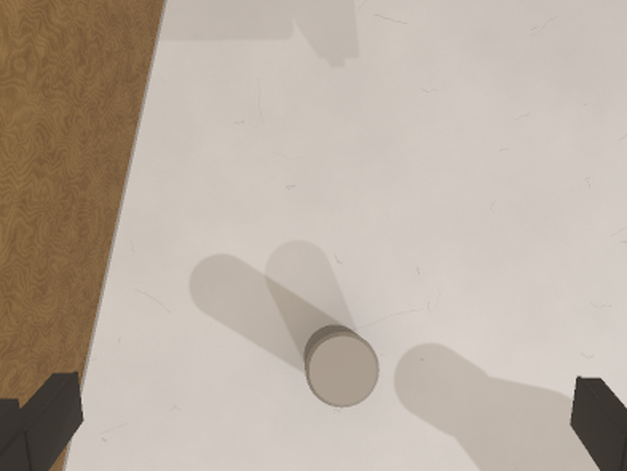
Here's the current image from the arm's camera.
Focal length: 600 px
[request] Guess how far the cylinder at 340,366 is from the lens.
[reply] 22.4 centimeters.
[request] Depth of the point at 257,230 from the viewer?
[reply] 27.9 centimeters.
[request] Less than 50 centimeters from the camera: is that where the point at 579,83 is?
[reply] Yes.
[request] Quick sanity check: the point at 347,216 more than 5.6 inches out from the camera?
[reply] Yes.
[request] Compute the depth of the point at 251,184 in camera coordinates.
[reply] 28.1 centimeters.
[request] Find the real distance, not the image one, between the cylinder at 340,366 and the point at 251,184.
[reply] 10.1 centimeters.
